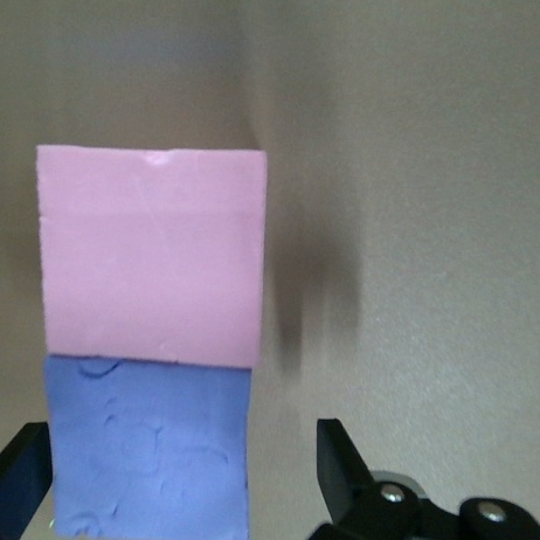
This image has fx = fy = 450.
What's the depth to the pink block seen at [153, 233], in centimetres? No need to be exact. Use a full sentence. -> From the viewpoint of this photo, the pink block seen at [153, 233] is 12 cm away.
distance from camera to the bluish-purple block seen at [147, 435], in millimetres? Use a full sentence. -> In this image, the depth of the bluish-purple block seen at [147, 435] is roughly 133 mm.
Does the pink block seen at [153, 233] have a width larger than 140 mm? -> no
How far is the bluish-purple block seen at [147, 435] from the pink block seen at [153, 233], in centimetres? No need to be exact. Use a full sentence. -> The distance from the bluish-purple block seen at [147, 435] to the pink block seen at [153, 233] is 6 cm.
